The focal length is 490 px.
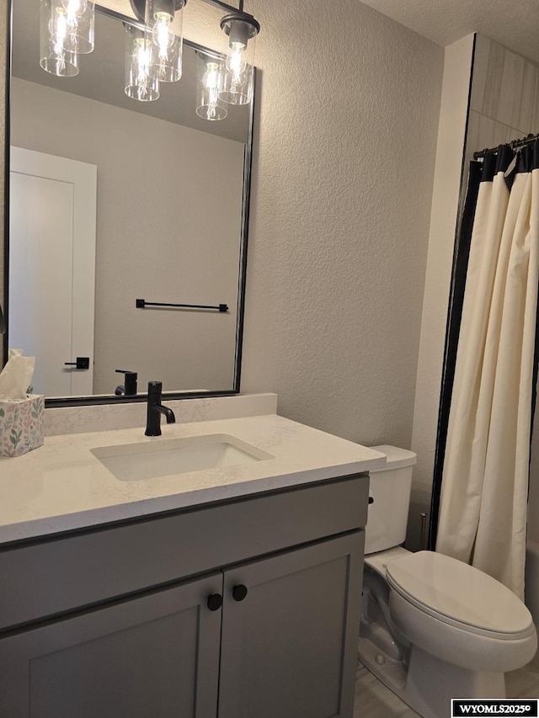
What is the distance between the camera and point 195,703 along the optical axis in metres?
1.11

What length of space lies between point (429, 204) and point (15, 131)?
170 centimetres

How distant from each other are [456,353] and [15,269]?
1.71 metres

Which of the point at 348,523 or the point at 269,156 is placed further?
the point at 269,156

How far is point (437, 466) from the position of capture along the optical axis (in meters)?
2.21

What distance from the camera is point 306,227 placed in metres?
1.86

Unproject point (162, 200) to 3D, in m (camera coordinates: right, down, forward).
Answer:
(-0.34, -0.50, 1.54)

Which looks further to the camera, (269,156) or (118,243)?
(269,156)

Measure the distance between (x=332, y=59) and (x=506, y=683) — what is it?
242 cm

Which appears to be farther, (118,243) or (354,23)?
(354,23)

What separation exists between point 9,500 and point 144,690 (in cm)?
50

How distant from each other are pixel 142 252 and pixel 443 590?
146 centimetres

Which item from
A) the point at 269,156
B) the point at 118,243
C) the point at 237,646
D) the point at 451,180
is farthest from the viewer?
the point at 451,180

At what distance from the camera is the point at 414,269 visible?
223cm

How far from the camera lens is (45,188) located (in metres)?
1.35

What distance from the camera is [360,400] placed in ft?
6.93

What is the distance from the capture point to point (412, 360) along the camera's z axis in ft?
7.51

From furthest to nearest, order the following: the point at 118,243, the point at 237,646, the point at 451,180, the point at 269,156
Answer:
the point at 451,180 → the point at 269,156 → the point at 118,243 → the point at 237,646

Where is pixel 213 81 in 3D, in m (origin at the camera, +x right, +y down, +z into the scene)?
(-0.18, -0.89, 1.58)

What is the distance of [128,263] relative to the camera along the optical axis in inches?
59.1

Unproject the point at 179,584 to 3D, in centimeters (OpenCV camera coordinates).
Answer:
(-19, 49, 105)

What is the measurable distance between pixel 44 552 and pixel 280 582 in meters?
0.58

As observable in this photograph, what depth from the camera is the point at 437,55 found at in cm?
217
